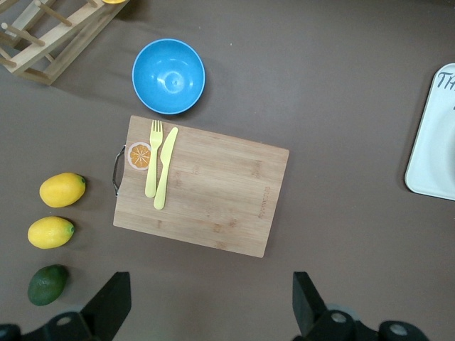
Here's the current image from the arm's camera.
Would a 0.7 m advance of the TCP along its approach vector fall short of the cutting board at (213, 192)? (yes/no)
=> No.
